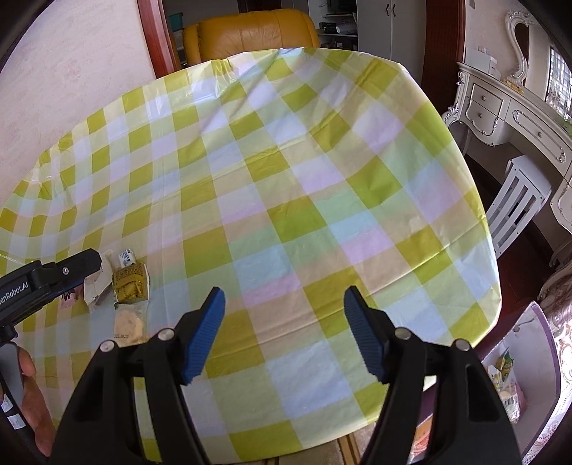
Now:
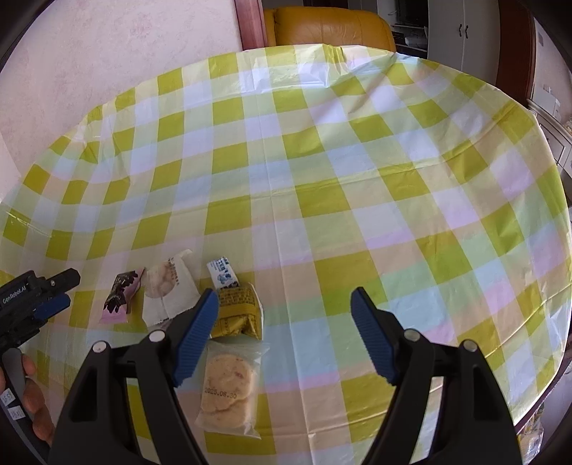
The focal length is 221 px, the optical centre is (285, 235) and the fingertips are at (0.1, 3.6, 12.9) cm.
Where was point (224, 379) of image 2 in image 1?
[123, 326]
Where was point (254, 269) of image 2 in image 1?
[146, 254]
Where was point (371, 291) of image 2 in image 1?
[219, 255]
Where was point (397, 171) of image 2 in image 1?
[261, 157]
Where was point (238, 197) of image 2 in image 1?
[144, 206]
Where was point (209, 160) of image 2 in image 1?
[127, 182]
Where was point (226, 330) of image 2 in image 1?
[125, 295]
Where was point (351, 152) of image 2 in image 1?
[227, 150]
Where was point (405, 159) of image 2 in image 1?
[271, 144]
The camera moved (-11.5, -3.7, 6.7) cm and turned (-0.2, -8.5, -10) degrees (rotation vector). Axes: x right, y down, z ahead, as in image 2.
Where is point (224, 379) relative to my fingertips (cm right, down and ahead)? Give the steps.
In image 1: (123, 326)
Lens distortion: too large to triangulate
Depth ≈ 13.0 cm
Right of the camera ≈ -4.3 cm
Down from the camera ≈ 10.4 cm
From the fingertips = (right, down, depth) − fingertips = (-4.3, 10.4, 13.0) − (0.1, 3.6, 12.9) = (-4.4, 6.8, 0.1) cm
Between the fingers? no
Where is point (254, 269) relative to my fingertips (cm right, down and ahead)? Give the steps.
In image 1: (146, 254)
Lens distortion: too large to triangulate
Depth ≈ 20.7 cm
Right of the camera = (x − centre x) × depth ÷ focal length = (254 − 285) × 20.7 ÷ 221 = -2.9 cm
Down from the camera = (y − centre y) × depth ÷ focal length = (269 − 235) × 20.7 ÷ 221 = 3.2 cm
From the fingertips = (right, down, depth) − fingertips = (-2.9, 3.2, 20.7) − (0.1, 3.6, 12.9) = (-3.0, -0.4, 7.8) cm
Between the fingers? no
